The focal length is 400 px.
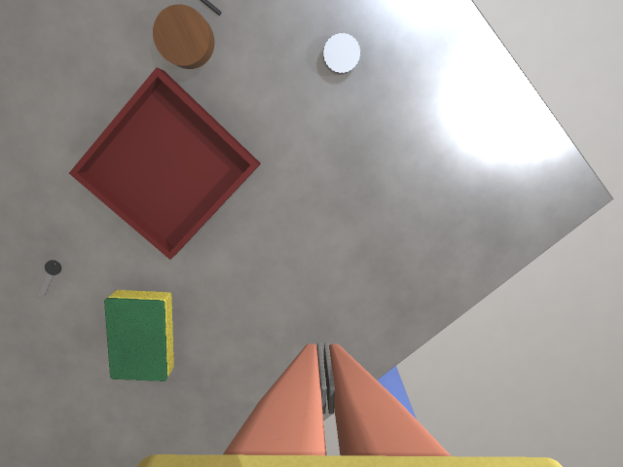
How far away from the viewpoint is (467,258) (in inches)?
19.05

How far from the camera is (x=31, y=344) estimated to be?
506mm

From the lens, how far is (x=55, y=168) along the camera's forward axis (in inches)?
17.84

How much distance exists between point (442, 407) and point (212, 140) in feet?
4.420

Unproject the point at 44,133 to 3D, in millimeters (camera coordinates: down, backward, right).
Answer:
(-111, -444, -297)

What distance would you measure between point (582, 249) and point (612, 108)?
1.426ft

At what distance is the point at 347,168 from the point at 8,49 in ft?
1.254

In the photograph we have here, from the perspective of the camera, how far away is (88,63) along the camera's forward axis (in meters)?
0.427

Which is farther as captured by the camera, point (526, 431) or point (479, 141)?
point (526, 431)

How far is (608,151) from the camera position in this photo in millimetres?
1212

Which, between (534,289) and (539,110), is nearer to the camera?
(539,110)

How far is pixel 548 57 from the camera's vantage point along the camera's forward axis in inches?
45.12

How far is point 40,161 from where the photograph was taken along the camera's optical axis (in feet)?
1.480

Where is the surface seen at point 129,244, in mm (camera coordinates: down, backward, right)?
(13, -476, -216)

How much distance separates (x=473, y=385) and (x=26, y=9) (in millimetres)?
1522

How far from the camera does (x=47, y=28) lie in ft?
1.372

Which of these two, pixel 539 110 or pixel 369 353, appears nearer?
pixel 539 110
